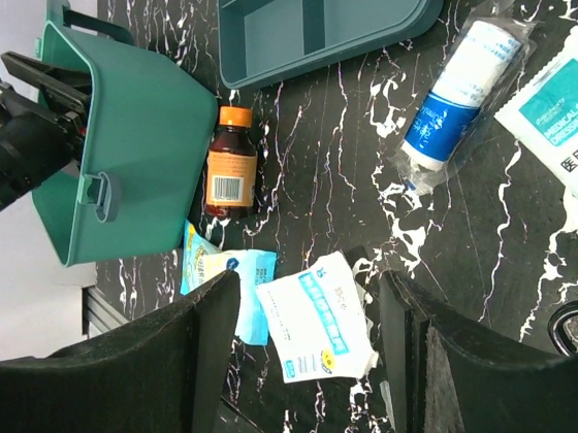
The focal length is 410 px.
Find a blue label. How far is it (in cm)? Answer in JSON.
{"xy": [441, 122], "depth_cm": 23.3}
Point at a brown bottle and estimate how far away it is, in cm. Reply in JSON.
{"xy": [232, 153], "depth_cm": 35.8}
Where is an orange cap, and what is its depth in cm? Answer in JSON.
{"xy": [234, 117], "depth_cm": 35.9}
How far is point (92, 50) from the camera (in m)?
0.36
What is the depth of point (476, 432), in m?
0.06
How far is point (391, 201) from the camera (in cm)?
29.4
